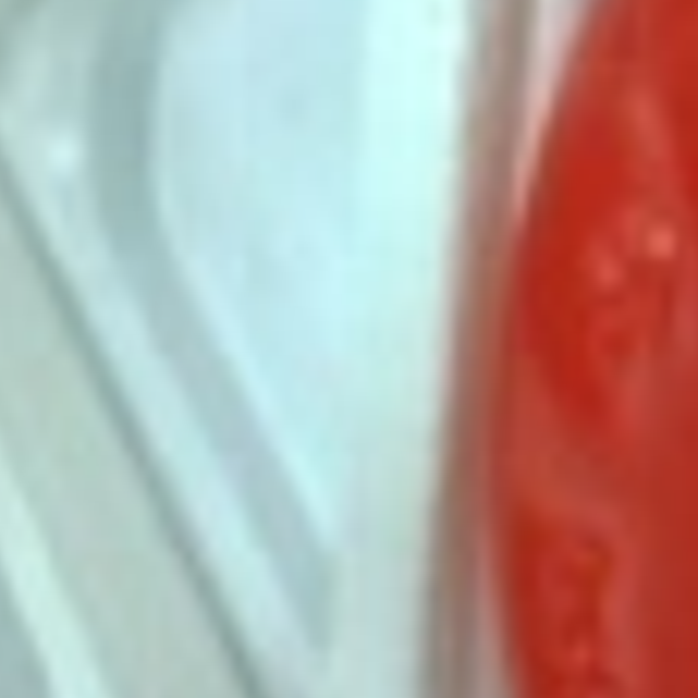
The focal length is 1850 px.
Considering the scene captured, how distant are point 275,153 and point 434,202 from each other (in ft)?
0.113

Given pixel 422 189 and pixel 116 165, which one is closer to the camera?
pixel 422 189

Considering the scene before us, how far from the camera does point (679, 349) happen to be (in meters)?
0.084

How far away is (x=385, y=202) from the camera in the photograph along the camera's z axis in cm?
10.9

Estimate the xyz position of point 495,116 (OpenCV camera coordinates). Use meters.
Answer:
(0.008, -0.013, 0.104)

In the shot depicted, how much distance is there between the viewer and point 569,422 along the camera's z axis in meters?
0.095

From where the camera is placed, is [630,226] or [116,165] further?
[116,165]

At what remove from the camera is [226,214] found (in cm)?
14.4

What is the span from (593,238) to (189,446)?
0.056m

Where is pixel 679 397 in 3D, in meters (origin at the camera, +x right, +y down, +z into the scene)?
(0.015, 0.002, 0.084)

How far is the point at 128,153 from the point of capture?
0.506ft

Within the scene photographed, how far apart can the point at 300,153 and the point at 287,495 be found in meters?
0.025

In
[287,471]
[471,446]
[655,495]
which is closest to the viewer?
[655,495]

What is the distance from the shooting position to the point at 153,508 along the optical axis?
0.138 m

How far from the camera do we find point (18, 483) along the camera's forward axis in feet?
0.447

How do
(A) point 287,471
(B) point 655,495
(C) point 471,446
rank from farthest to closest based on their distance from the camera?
1. (A) point 287,471
2. (C) point 471,446
3. (B) point 655,495

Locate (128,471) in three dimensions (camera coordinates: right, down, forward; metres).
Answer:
(-0.016, 0.009, 0.140)

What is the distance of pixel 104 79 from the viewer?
154 millimetres

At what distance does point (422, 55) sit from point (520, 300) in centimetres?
1.5

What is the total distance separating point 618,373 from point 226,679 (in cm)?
4.9

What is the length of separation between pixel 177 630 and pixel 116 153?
0.143ft

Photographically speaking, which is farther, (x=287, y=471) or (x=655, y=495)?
(x=287, y=471)

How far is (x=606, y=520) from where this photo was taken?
0.092 metres
